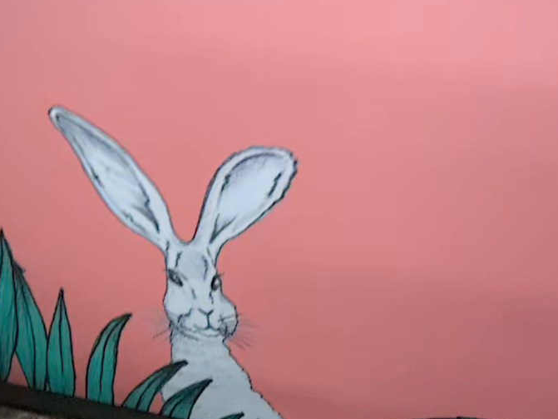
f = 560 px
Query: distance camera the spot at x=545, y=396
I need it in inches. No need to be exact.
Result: ~16 in
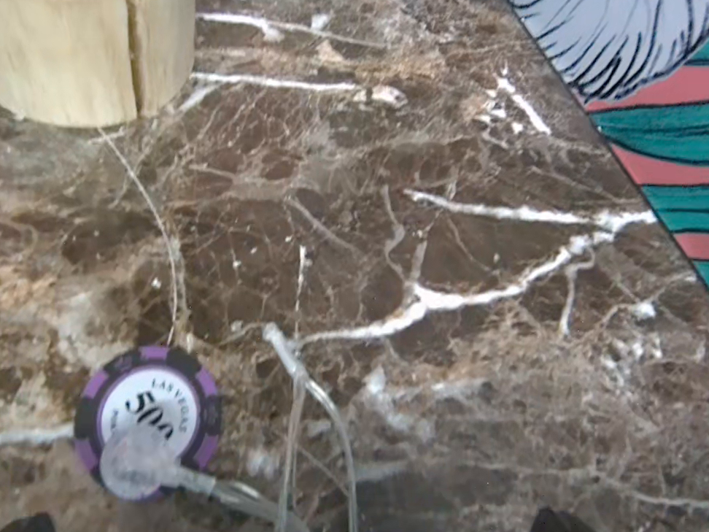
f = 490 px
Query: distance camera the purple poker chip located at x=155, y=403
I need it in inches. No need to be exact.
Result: ~5 in
